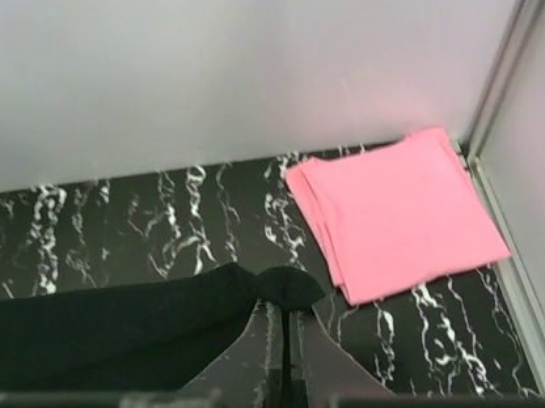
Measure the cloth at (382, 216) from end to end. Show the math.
True size ≈ 22.8 cm
Endpoints: (316, 238), (473, 187)
Size in the image = √((473 - 316)² + (238 - 187)²) = 165 px
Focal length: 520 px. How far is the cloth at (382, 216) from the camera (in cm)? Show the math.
Distance from the camera = focal length × true size / size in the image = 520 × 22.8 / 165 = 71.9 cm
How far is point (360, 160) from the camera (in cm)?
73.9
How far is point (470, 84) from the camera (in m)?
0.698
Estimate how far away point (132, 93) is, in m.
0.632
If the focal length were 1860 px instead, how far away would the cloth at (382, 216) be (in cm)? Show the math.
Distance from the camera = focal length × true size / size in the image = 1860 × 22.8 / 165 = 257.0 cm
